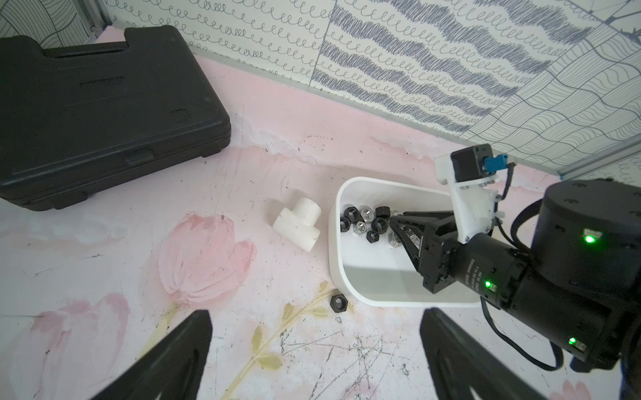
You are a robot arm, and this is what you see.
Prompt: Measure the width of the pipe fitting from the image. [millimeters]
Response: Roughly 63 mm.

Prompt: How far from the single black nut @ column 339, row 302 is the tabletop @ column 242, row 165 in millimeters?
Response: Roughly 237 mm.

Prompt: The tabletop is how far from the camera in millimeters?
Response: Roughly 353 mm.

